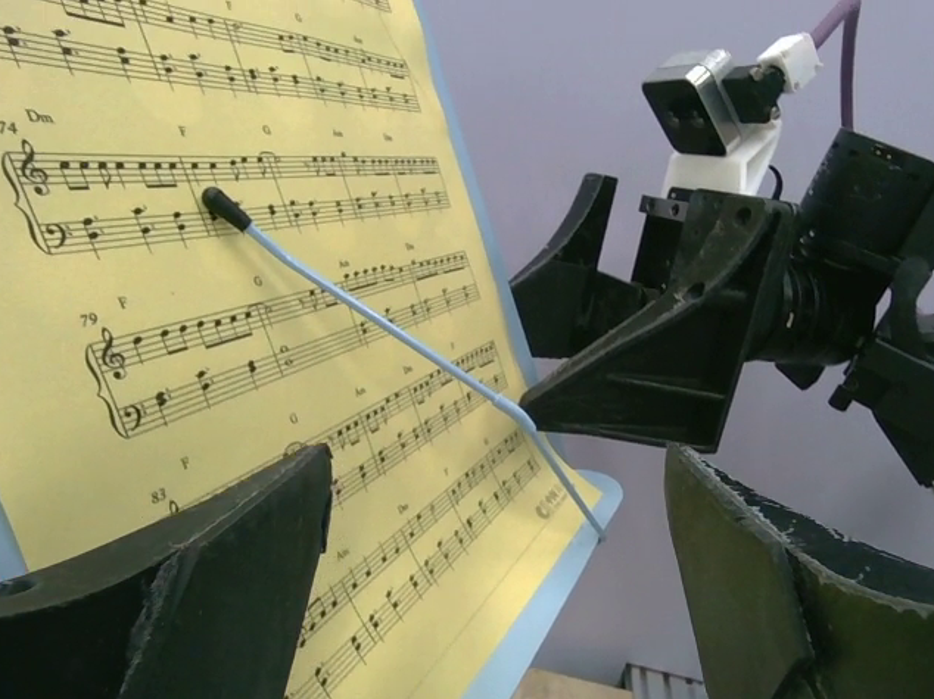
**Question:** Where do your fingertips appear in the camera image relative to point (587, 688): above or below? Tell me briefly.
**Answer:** The fingertips appear above point (587, 688) in the camera image.

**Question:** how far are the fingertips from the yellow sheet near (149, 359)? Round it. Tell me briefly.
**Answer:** Something like 3 inches.

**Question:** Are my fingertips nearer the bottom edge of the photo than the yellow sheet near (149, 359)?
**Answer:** Yes.

